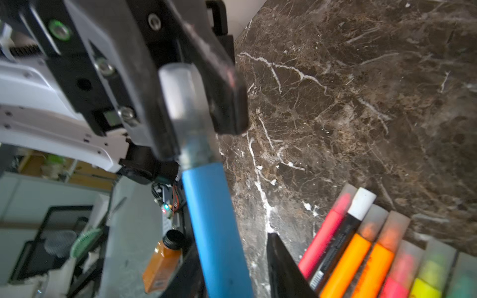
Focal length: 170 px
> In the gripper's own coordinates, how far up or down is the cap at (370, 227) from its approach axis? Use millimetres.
The up/down move of the end effector in its own frame that lines it up with the cap at (370, 227) is 62 mm down.
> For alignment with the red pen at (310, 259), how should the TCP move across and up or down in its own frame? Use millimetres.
Move 87 mm to the right and 113 mm down.
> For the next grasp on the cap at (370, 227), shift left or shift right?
It's right for the cap at (370, 227).
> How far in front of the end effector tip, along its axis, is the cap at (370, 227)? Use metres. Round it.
Something like 0.06 m.
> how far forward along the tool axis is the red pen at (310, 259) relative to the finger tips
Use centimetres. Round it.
6 cm or so.
